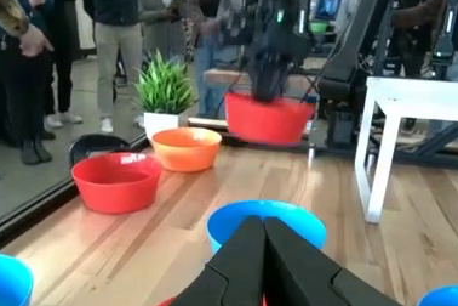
(1) Grasp planning: width of the plant?
Solution: 9.8 cm.
(2) Determine whether the orange mini bowl at x=187, y=159 is narrower than 4.8 cm.
Solution: Nope.
(3) What distance is the plant from the camera at?
Solution: 73.1 cm.
